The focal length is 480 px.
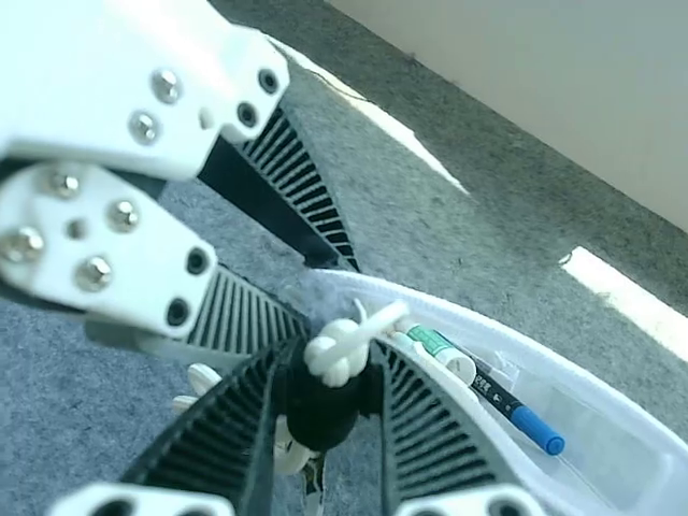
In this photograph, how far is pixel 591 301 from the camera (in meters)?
0.399

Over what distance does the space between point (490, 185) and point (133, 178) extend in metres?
0.419

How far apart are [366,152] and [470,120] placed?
0.139m

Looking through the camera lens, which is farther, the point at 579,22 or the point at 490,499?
the point at 579,22

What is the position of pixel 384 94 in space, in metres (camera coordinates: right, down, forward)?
(0.029, -0.171, 0.504)

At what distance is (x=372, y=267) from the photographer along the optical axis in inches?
14.39

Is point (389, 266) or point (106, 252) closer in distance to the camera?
point (106, 252)

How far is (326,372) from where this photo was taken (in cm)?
10.1

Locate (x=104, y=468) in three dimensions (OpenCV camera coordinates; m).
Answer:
(-0.129, 0.107, 0.249)

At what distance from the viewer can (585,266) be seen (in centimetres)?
42.2

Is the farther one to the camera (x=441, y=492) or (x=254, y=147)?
(x=254, y=147)

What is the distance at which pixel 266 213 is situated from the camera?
0.399 ft

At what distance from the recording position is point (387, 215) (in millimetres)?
402

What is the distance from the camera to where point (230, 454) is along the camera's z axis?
3.25 inches

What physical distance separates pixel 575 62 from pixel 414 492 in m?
0.488

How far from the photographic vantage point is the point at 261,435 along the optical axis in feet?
0.289

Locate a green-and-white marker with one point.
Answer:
(435, 344)

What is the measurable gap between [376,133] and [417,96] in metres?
0.089
